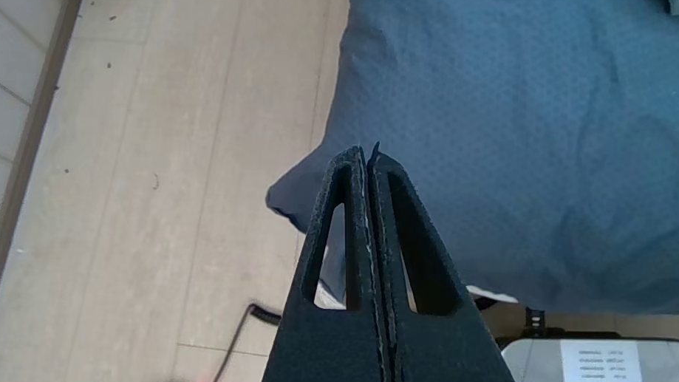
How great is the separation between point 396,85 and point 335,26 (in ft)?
2.20

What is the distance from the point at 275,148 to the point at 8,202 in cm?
53.7

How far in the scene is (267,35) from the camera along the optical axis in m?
1.01

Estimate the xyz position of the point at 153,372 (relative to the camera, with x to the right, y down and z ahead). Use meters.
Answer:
(-0.358, 0.349, 0.909)

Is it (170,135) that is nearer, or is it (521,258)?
(521,258)

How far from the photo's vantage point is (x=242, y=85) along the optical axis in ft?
3.27

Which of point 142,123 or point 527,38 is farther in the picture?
point 142,123

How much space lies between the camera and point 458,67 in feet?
1.28

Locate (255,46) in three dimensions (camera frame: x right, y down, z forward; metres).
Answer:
(-0.181, -0.307, 1.010)

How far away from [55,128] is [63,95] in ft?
0.24

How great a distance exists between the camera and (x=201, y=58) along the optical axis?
1.01m

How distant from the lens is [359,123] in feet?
1.31

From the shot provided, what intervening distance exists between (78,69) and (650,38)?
1036mm

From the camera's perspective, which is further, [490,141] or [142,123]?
[142,123]

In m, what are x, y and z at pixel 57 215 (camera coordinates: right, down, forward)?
(-0.583, 0.050, 0.963)

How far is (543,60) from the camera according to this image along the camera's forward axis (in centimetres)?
38.5

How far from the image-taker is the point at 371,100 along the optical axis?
0.40m

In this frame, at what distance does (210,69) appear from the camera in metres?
1.01

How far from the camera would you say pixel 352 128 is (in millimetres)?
403

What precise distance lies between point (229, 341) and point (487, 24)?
29.61 inches

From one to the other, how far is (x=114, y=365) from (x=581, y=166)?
89.8cm
